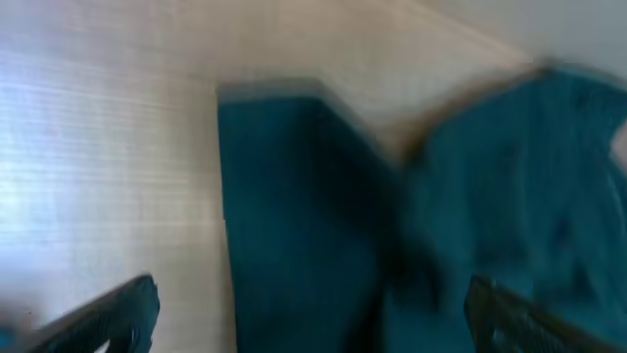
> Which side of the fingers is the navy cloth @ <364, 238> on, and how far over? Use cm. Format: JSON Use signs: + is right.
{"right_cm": 3.4}
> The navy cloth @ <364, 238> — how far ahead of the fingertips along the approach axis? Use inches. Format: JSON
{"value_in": 4.0}
